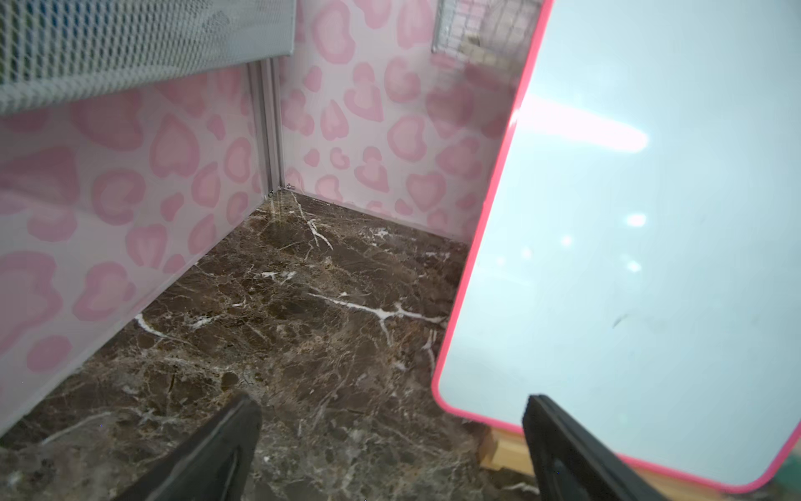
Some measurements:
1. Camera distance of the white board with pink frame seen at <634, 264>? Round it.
approximately 19 cm
